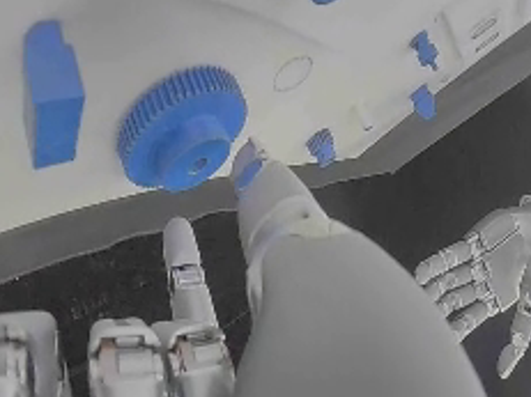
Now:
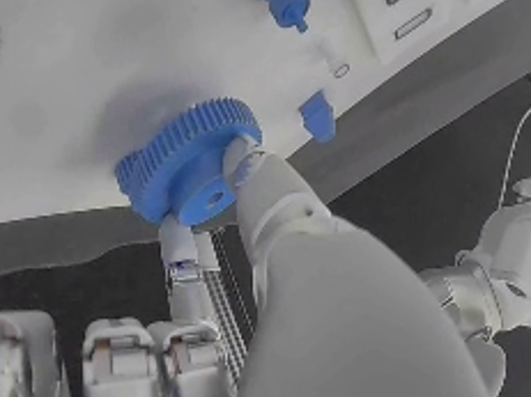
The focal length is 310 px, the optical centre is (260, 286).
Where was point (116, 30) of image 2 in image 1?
[344, 68]
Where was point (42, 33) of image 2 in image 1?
[319, 70]
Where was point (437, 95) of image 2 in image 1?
[505, 69]
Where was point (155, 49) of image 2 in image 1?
[355, 75]
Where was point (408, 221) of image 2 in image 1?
[483, 176]
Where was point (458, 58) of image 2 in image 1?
[520, 43]
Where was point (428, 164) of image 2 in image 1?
[500, 121]
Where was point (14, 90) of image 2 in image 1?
[294, 96]
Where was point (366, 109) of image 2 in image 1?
[451, 88]
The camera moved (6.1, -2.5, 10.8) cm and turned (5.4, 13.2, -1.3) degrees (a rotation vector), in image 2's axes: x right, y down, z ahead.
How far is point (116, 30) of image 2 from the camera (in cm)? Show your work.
In image 1: (344, 68)
Lens distortion: too large to triangulate
Estimated depth ≈ 8.2 cm
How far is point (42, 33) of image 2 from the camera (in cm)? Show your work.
In image 1: (319, 70)
Lens distortion: too large to triangulate
Estimated depth ≈ 6.5 cm
